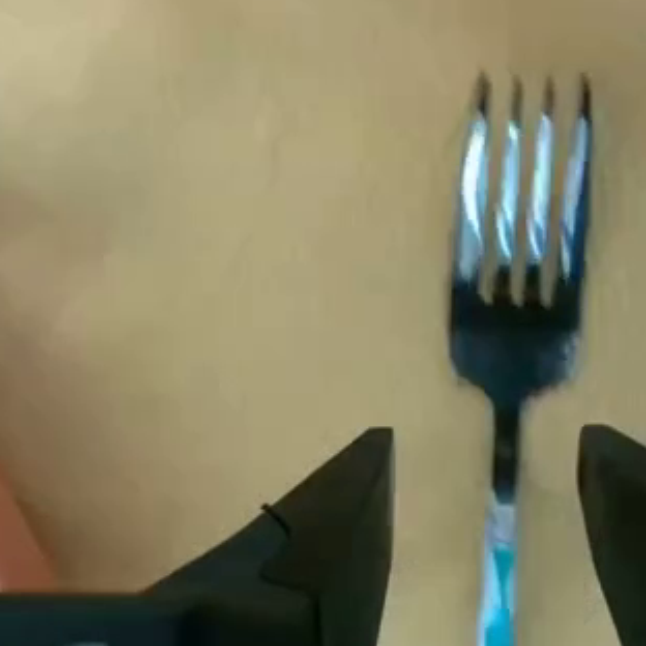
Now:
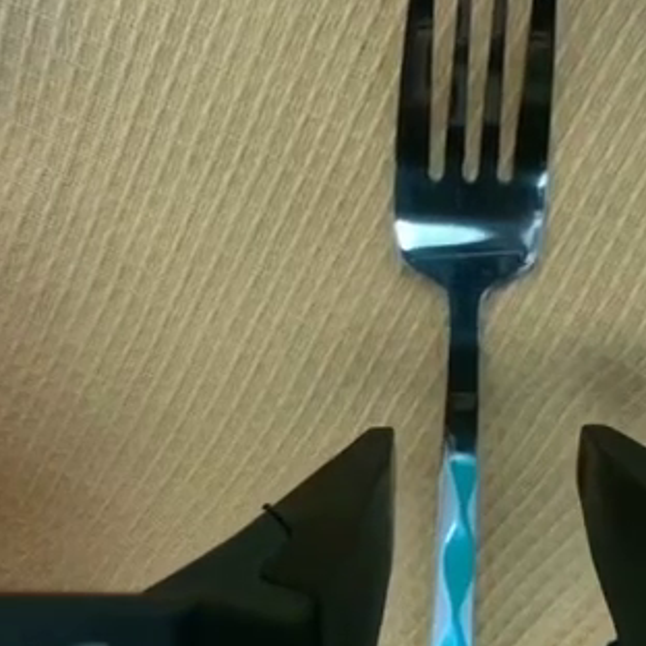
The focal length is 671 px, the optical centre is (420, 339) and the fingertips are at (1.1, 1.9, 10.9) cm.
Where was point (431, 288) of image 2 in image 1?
[481, 401]
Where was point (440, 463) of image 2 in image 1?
[486, 553]
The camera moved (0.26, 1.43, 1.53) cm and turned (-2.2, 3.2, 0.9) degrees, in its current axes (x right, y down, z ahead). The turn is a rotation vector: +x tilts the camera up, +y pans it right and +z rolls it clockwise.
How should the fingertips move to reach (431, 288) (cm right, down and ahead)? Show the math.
Match in image 1: (481, 401)
Lens distortion: small
With the camera's turn undone = (481, 401) rotated by (2.2, -3.2, -0.9) degrees = (444, 374)
Parallax in y = 374 - 288 = 86 px
Pixels from centre = 374 - 339 = 35 px
Depth = (focal length · move down - pixels from centre · move ahead) / parallax = (671 · 1.43 - 35 · 1.53) / 86 = (959.53 - 53.55) / 86 = 905.98 / 86 = 10.5 cm
Right of the camera = (x - centre x) · depth / focal length = (431 - 420) · 10.5 / 671 = 0.2 cm
Down from the camera = (y - centre y) · depth / focal length = (288 - 339) · 10.5 / 671 = -0.8 cm
From the fingertips = (right, down, depth) - fingertips = (0.2, -0.8, 10.5) - (1.1, 1.9, 10.9) = (-0.9, -2.7, -0.4) cm
Would the fingertips close on that exact spot? no
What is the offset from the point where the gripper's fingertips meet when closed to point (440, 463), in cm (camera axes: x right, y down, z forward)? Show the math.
Match in image 1: (486, 553)
Lens distortion: small
With the camera's turn undone = (486, 553) rotated by (2.2, -3.2, -0.9) degrees = (451, 523)
Parallax in y = 523 - 463 = 60 px
Pixels from centre = 523 - 339 = 184 px
Depth = (focal length · move down - pixels from centre · move ahead) / parallax = (671 · 1.43 - 184 · 1.53) / 60 = (959.53 - 281.52) / 60 = 678.01 / 60 = 11.3 cm
Right of the camera = (x - centre x) · depth / focal length = (440 - 420) · 11.3 / 671 = 0.3 cm
Down from the camera = (y - centre y) · depth / focal length = (463 - 339) · 11.3 / 671 = 2.1 cm
From the fingertips = (right, down, depth) - fingertips = (0.3, 2.1, 11.3) - (1.1, 1.9, 10.9) = (-0.8, 0.2, 0.4) cm
Would the fingertips close on that exact spot? yes
